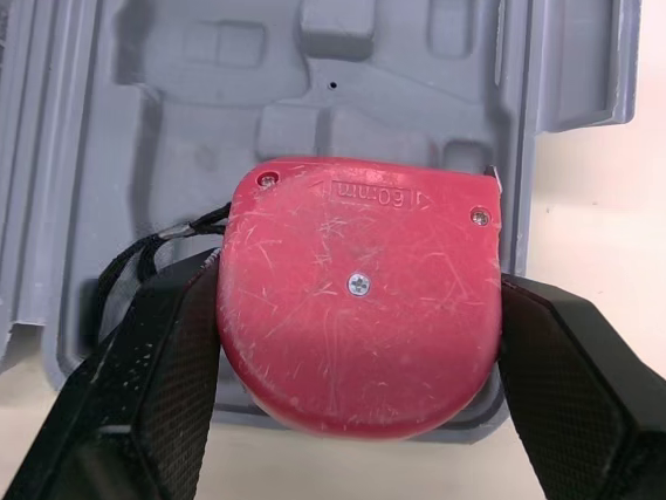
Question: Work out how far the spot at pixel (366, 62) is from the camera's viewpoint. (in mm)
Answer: About 129 mm.

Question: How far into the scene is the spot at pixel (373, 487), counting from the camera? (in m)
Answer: About 0.134 m.

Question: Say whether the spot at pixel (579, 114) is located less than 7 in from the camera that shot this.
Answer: Yes.

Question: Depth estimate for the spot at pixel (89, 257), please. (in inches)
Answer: About 4.5 in.

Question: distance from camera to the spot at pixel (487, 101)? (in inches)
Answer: About 5.1 in.

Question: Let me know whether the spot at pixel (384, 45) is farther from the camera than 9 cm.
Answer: Yes.

